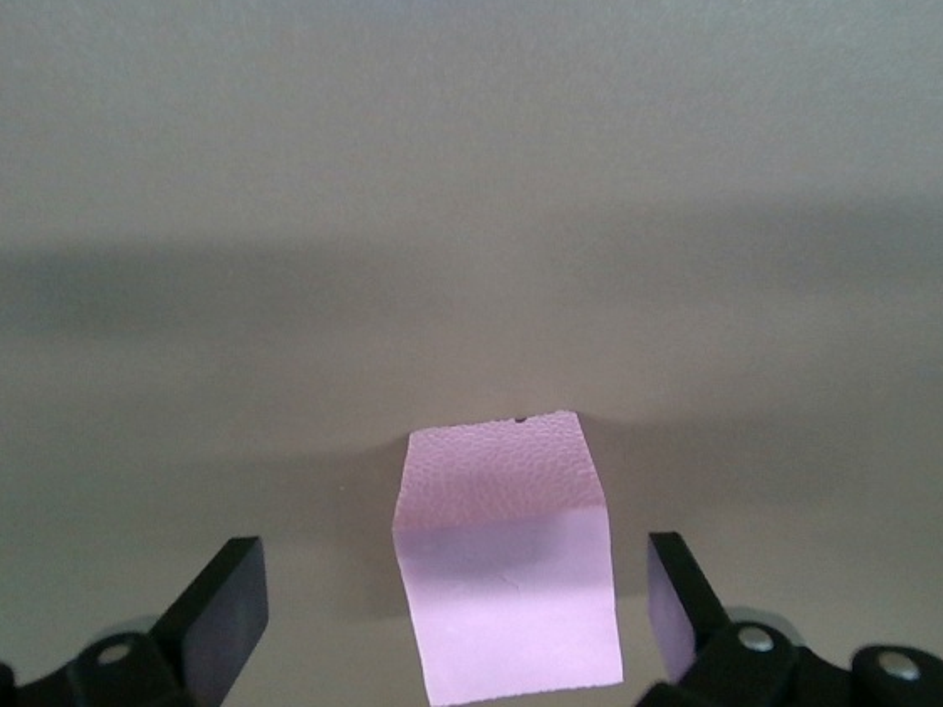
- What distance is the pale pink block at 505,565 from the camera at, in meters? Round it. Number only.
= 0.18
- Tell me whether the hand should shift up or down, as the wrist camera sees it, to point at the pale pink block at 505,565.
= down
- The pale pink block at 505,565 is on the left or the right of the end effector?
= right
